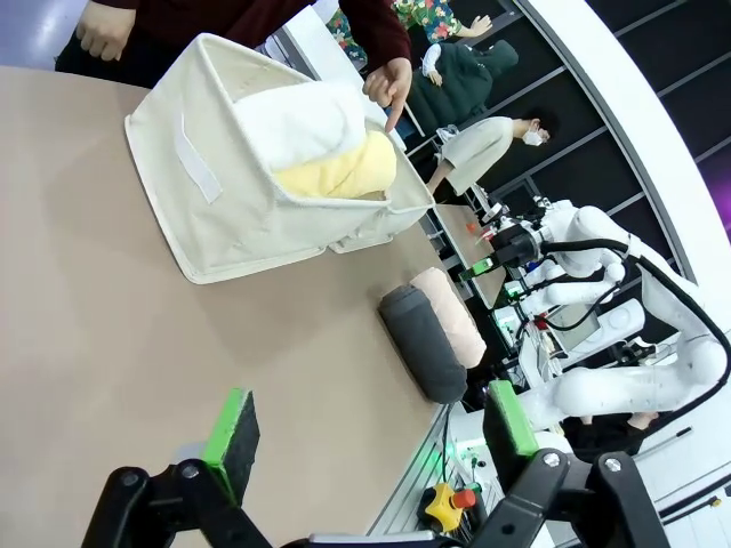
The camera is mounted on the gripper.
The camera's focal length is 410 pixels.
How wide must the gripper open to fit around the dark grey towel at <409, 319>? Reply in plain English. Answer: In reality, the dark grey towel at <409, 319> is 7.7 centimetres wide.
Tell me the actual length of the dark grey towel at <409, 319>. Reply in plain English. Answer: Physically, the dark grey towel at <409, 319> is about 20.4 centimetres in length.
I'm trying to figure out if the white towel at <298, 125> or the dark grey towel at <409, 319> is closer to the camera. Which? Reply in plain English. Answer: From the camera's viewpoint, the closer of the white towel at <298, 125> and the dark grey towel at <409, 319> is the white towel.
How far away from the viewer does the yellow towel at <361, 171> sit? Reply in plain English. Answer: The image puts the yellow towel at <361, 171> at a depth of 50.5 centimetres.
